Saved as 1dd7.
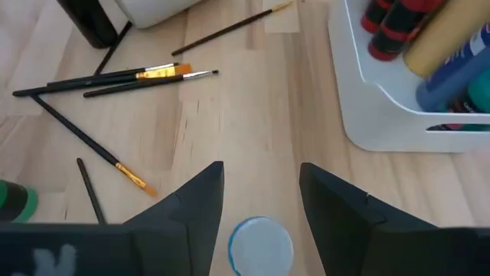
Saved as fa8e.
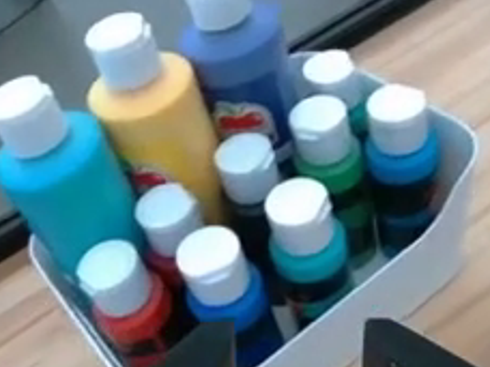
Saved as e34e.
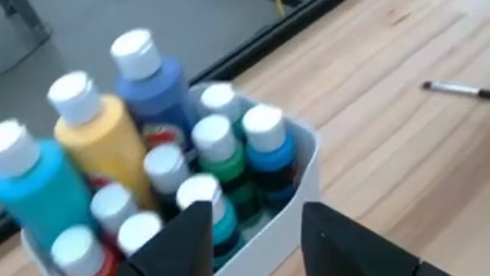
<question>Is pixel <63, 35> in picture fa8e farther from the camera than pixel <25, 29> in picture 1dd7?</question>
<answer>yes</answer>
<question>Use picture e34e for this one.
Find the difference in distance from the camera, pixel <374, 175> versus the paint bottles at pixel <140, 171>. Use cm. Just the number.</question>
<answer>7.4</answer>
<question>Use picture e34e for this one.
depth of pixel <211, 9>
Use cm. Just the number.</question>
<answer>238.5</answer>
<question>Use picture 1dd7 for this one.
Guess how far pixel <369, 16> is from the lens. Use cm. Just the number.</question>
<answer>27.2</answer>
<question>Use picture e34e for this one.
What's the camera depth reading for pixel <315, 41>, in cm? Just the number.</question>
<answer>55.7</answer>
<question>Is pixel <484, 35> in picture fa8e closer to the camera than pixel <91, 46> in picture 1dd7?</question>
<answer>no</answer>
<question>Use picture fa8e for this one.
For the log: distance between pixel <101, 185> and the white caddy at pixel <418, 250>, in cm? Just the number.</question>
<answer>14.6</answer>
